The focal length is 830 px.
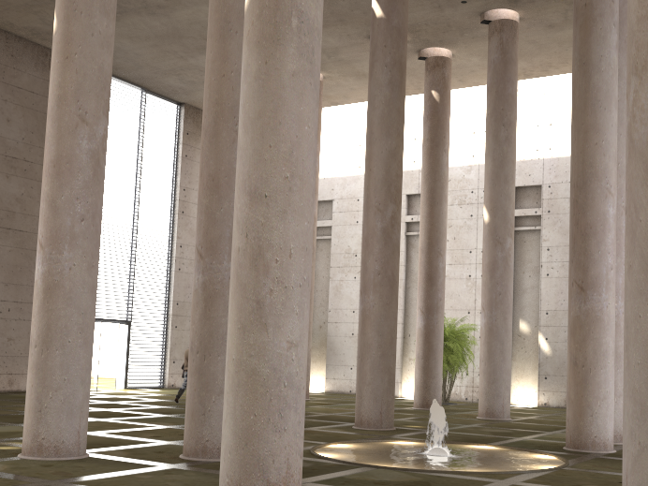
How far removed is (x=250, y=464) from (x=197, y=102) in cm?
2493

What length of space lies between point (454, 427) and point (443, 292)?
6670 mm

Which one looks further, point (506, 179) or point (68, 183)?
point (506, 179)

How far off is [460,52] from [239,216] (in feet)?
59.2

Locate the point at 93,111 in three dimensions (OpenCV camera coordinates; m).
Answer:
(-3.09, -1.75, 11.44)

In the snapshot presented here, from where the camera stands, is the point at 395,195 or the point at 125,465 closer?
the point at 125,465

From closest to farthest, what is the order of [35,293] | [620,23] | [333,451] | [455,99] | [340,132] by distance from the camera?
[35,293] → [333,451] → [620,23] → [455,99] → [340,132]

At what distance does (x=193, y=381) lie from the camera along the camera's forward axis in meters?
11.3

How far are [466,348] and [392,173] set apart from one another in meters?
12.7

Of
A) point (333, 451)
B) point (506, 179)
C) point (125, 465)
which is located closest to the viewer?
point (125, 465)

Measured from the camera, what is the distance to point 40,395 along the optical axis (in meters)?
10.8

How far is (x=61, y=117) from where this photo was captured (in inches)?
446

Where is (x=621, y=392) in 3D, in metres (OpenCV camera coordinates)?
(5.59, 2.81, 15.22)

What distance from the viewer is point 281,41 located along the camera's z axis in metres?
8.23

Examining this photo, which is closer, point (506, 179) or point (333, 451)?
point (333, 451)

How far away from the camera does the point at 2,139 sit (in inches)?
980

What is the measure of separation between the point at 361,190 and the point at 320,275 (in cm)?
368

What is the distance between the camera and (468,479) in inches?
396

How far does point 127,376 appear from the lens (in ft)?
93.9

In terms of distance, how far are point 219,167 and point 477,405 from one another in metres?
16.8

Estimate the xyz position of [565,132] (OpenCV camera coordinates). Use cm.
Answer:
(800, -367, 2729)

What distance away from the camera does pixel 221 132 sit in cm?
1168

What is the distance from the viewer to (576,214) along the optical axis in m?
14.3
